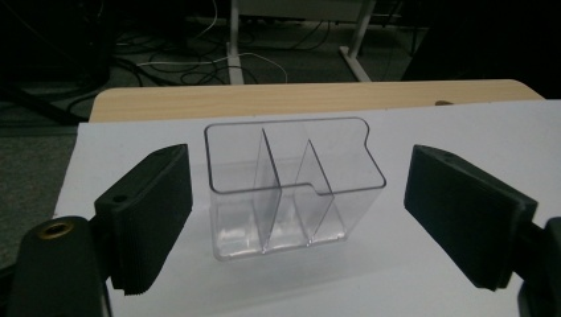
**does the camera sit more than 900 millimetres from the spot at pixel [536, 163]
A. Yes
B. No**
B.

**does the camera sit more than 440 millimetres from the box @ [291, 192]
A. Yes
B. No**
B.

**does the camera sit more than 800 millimetres from the spot at pixel [43, 16]
A. No
B. Yes**
B.

**does the camera sit more than 600 millimetres from the spot at pixel [428, 64]
A. No
B. Yes**
B.

**does the camera sit more than 40 millimetres from the spot at pixel [476, 266]
A. No
B. Yes**
B.

**does the camera sit more than 4000 millimetres from the spot at pixel [375, 64]
A. Yes
B. No**
B.

**Give me the direct distance from the box @ [291, 192] to the spot at pixel [122, 168].
A. 387 millimetres
B. 104 millimetres
C. 201 millimetres
D. 746 millimetres**
C.

**In this picture, how far from the camera is the spot at pixel [122, 168]?
A. 293 millimetres
B. 142 millimetres
C. 603 millimetres
D. 69 millimetres**
A.

